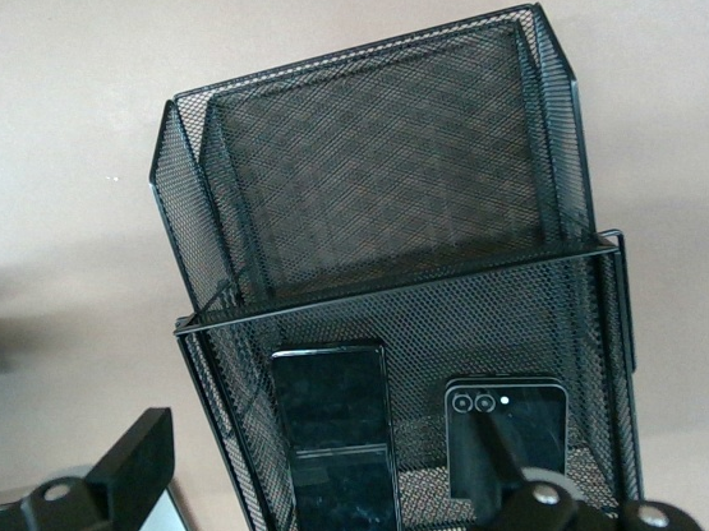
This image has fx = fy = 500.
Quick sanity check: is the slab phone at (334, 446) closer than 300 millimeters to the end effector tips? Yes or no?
Yes.
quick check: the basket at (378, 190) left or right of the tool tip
Right, judging by the image.
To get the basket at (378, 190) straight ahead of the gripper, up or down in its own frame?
It's up.
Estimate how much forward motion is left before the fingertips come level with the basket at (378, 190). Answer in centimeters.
25 centimeters forward.
